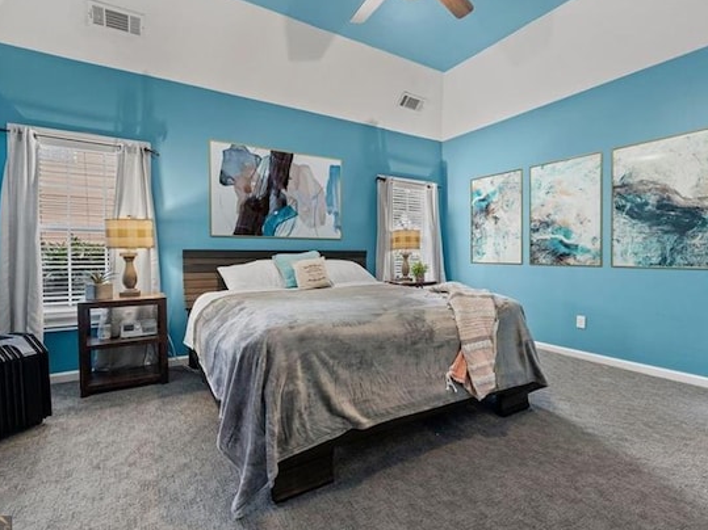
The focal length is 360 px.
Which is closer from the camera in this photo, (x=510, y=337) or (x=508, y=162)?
(x=510, y=337)

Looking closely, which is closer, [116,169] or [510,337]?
[510,337]

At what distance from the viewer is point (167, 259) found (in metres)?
3.49

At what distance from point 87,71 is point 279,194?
1.96 meters

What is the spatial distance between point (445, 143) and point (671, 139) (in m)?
2.68

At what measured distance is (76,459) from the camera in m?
1.90

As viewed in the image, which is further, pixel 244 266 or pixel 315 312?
pixel 244 266

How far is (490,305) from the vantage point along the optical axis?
2.36 metres

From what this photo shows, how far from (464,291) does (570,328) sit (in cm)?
226

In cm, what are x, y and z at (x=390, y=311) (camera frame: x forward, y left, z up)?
(213, -21, -28)

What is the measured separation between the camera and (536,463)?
1.87 m

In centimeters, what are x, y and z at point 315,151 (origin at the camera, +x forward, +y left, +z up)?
(427, 46, 135)

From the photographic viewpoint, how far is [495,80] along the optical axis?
14.9ft

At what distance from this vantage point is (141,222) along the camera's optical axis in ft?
9.70

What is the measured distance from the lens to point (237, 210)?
3.81 meters

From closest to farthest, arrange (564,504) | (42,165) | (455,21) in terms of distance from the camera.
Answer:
(564,504) → (42,165) → (455,21)

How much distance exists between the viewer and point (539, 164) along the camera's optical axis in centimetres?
418

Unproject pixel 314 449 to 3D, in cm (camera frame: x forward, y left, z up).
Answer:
(164, 18, -84)

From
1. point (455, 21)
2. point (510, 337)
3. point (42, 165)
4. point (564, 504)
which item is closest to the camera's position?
point (564, 504)

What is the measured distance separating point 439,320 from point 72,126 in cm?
342

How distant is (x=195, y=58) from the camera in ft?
11.5

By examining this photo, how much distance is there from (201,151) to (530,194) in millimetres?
3683

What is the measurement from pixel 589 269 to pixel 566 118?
1.64 metres
